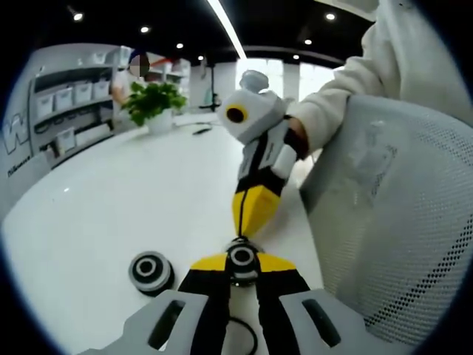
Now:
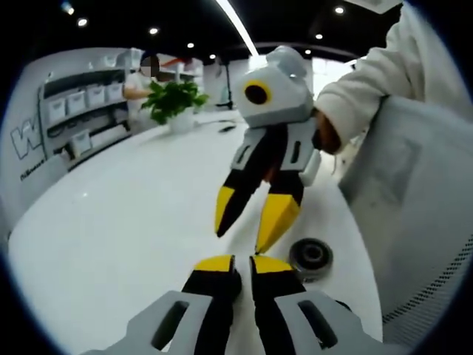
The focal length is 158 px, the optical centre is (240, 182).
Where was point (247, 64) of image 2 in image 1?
[234, 67]
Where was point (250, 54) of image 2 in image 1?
[238, 57]
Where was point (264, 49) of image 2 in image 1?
[253, 53]
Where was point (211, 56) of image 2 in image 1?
[199, 57]
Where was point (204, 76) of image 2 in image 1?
[190, 77]
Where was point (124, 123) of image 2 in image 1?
[108, 122]
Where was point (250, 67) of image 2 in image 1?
[237, 70]
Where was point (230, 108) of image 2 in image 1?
[213, 110]
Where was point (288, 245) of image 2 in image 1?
[227, 247]
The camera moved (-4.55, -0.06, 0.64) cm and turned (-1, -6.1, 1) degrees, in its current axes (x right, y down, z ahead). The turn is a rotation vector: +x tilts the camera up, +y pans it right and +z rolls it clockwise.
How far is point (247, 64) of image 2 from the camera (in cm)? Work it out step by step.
In image 1: (234, 67)
Lens distortion: too large to triangulate
Depth ~ 397.4 cm
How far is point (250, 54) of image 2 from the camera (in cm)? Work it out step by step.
In image 1: (238, 57)
Lens distortion: too large to triangulate
Depth ~ 378.4 cm
